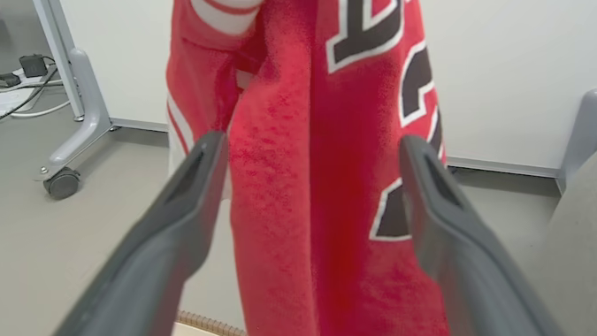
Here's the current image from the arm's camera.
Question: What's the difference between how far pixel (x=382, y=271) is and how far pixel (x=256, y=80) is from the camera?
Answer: About 38 mm

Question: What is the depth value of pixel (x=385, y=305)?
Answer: About 165 mm

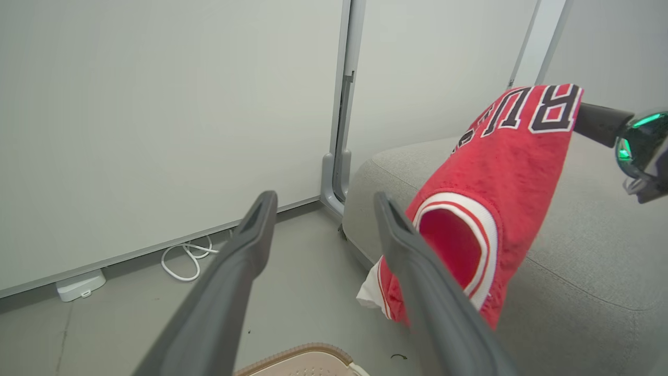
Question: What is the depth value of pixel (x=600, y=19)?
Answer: About 961 mm

